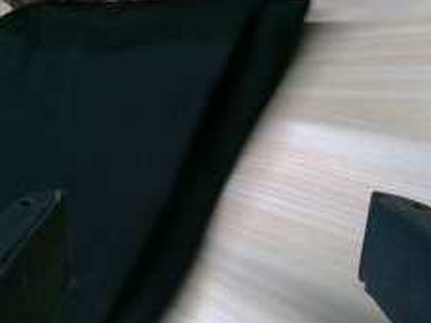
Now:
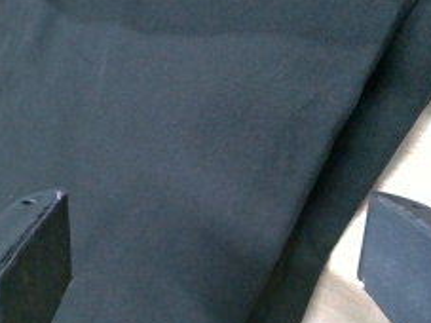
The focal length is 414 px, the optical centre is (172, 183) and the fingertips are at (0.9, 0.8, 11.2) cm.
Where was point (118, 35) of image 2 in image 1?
[80, 57]
